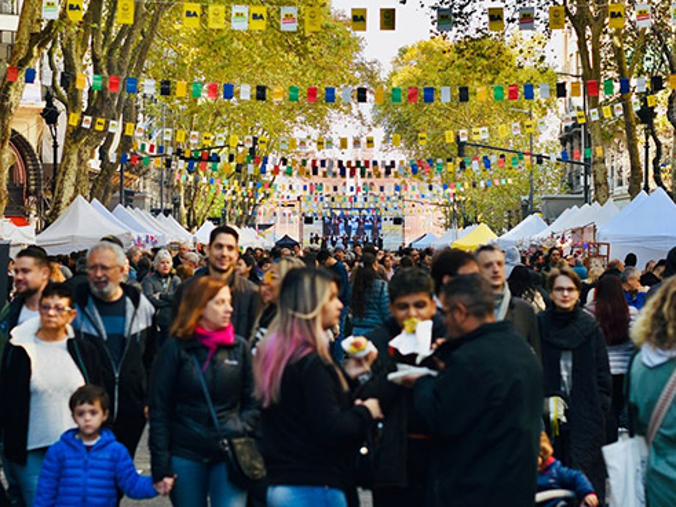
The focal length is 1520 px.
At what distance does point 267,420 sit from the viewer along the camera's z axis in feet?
18.4

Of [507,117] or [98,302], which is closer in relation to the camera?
[98,302]

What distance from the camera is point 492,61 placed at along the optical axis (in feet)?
117

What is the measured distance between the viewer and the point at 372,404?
555 cm

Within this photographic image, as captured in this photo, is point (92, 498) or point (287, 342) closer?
point (287, 342)

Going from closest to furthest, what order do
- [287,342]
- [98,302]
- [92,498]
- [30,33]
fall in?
[287,342]
[92,498]
[98,302]
[30,33]

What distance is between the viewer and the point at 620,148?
245ft

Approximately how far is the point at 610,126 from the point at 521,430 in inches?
2055

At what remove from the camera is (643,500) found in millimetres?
6286

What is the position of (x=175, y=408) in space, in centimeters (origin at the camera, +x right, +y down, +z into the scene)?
(-69, 66, 643)

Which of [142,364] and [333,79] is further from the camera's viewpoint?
[333,79]

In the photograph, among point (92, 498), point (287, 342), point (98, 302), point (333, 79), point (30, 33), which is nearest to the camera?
point (287, 342)

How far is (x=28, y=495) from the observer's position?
23.9ft

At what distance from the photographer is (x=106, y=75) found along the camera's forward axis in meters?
32.9

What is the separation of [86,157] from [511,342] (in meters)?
28.9

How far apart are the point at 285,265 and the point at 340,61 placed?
1546 inches

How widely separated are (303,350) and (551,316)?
2.97m

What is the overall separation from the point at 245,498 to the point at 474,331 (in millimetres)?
1594

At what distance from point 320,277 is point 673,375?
1.52m

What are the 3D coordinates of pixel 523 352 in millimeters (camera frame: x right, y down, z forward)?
(662, 351, 5407)

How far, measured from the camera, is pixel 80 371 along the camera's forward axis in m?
7.40

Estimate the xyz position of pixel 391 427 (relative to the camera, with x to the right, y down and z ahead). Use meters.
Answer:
(0.20, 0.65, 5.65)

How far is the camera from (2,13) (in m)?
56.3
